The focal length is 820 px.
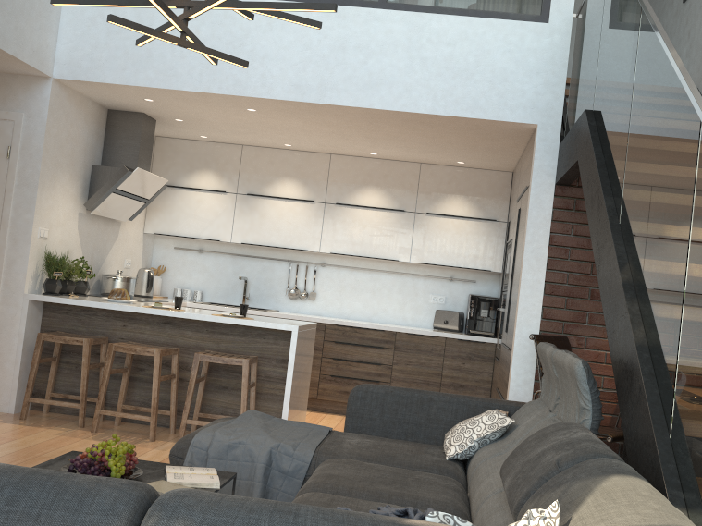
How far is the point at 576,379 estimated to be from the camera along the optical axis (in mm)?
2930

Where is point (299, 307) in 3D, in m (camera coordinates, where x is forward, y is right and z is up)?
(8.10, -0.51, -0.44)

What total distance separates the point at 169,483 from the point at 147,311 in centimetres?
294

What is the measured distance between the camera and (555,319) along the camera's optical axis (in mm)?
5458

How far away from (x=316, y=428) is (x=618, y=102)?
83.4 inches

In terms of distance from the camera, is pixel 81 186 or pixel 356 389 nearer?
pixel 356 389

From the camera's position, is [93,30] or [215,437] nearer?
[215,437]

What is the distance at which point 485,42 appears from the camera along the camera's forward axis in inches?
220

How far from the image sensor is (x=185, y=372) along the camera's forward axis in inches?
235

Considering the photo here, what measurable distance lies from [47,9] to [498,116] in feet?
10.5

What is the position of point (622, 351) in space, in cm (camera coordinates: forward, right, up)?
(286, 96, -31)

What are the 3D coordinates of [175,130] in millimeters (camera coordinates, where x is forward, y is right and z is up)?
(7577, -1607, 1212)

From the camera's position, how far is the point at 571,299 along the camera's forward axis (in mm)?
5450

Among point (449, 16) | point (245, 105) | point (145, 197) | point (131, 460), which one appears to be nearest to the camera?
point (131, 460)

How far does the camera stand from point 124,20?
297 centimetres

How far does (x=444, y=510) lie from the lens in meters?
2.96

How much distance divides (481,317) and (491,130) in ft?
6.91

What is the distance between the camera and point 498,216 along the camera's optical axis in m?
7.59

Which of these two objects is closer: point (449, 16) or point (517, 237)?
point (449, 16)

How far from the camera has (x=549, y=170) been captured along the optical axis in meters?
5.51

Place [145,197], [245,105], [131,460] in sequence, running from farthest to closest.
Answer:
[145,197]
[245,105]
[131,460]

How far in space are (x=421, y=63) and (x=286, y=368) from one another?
2.34m

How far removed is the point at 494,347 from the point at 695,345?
514 centimetres
